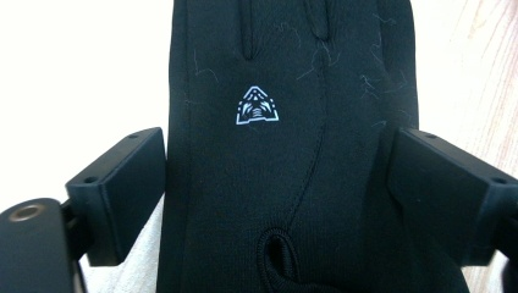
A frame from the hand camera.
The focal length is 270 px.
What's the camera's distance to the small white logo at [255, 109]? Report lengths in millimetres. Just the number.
98
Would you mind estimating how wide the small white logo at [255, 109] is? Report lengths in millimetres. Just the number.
13
